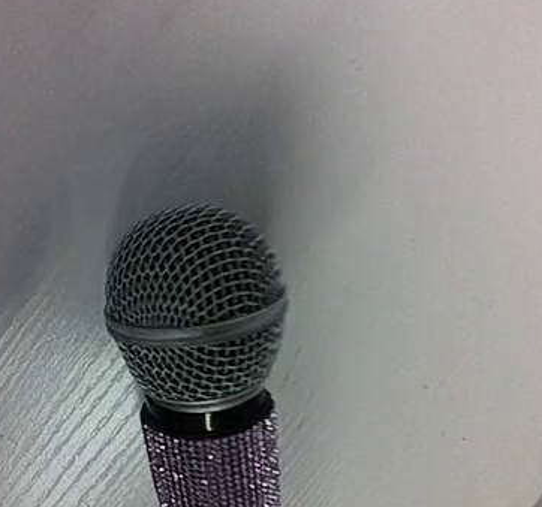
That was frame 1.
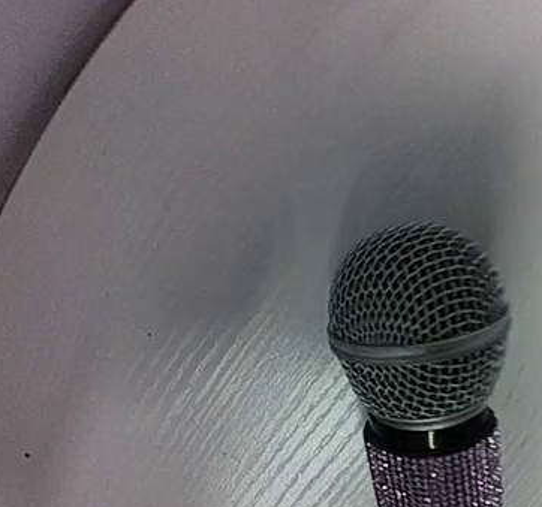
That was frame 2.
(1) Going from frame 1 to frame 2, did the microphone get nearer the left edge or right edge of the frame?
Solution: right edge
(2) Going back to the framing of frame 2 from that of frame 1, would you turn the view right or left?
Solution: left
